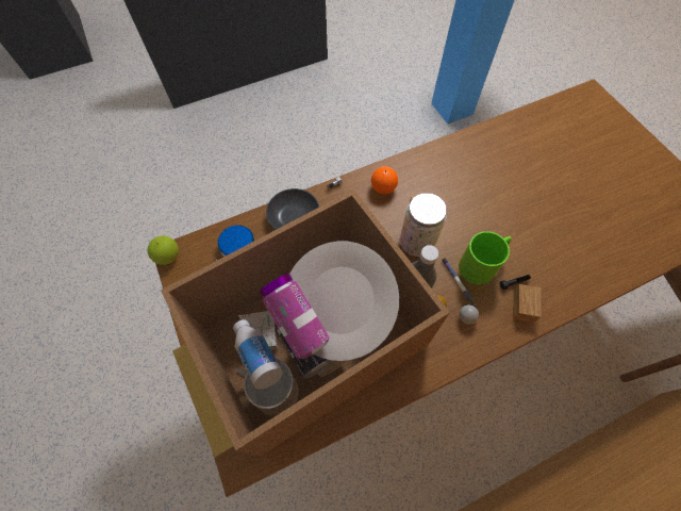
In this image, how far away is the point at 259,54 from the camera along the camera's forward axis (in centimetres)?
214.8

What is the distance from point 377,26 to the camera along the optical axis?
2485 mm

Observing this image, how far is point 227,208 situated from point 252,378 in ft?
4.301

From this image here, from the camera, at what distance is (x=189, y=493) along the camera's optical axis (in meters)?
1.409

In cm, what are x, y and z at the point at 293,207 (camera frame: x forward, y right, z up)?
(107.8, -11.9, 12.2)

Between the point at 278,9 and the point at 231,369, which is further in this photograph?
the point at 278,9

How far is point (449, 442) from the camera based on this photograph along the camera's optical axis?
1475 millimetres

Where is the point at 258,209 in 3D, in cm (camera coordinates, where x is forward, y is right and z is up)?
(108.1, -20.8, 11.7)

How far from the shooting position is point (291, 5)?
2009 millimetres

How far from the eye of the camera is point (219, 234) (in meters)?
1.048

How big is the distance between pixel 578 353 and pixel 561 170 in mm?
826

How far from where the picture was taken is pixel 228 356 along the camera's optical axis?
2.982 feet

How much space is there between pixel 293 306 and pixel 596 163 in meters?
0.935

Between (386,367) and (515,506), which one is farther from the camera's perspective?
(515,506)

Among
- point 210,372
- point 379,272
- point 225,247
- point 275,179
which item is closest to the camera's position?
point 210,372

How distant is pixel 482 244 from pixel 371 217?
0.319 meters

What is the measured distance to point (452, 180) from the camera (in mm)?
1118

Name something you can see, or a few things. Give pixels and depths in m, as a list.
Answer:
- plate (349,297): 0.783 m
- mug (272,392): 0.871 m
- bottle (256,356): 0.741 m
